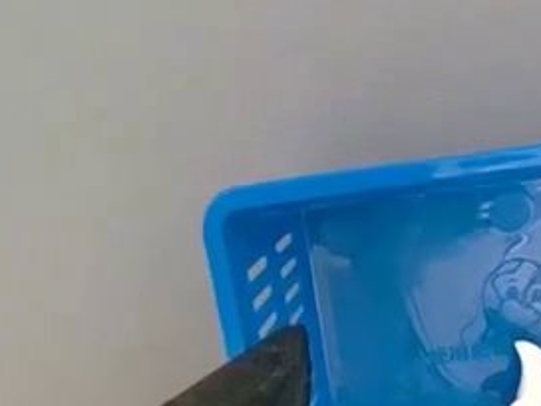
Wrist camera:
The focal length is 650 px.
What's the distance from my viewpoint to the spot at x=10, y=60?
From where the picture was taken, the spot at x=10, y=60 is about 19.0cm away.
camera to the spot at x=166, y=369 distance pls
The spot at x=166, y=369 appears at a camera distance of 19.9cm.
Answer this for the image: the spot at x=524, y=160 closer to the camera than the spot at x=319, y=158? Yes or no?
yes
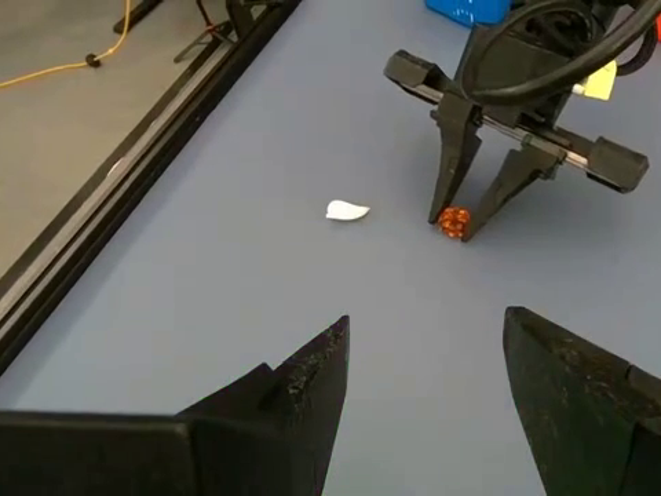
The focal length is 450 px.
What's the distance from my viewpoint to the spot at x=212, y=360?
From where the picture was taken, the spot at x=212, y=360 is about 30.4cm away.
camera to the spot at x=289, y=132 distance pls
The spot at x=289, y=132 appears at a camera distance of 42.8cm.
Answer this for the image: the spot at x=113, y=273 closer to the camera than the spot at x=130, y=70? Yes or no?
yes
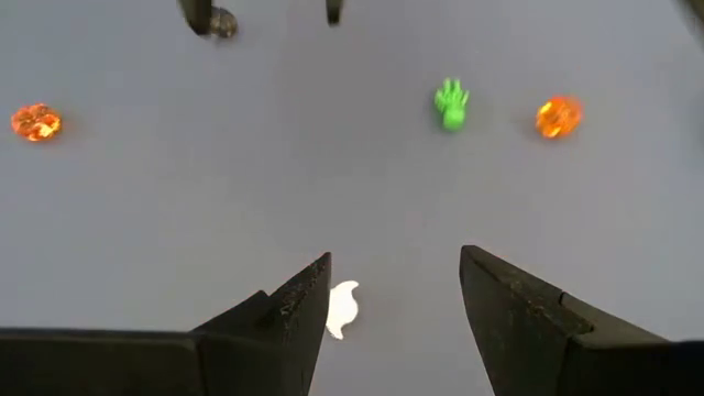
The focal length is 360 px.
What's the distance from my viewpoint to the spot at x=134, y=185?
From where the picture was taken, the spot at x=134, y=185 is about 20.3cm away.
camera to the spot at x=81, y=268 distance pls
The spot at x=81, y=268 appears at a camera distance of 18.0cm.
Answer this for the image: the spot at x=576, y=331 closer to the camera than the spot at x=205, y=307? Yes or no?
yes
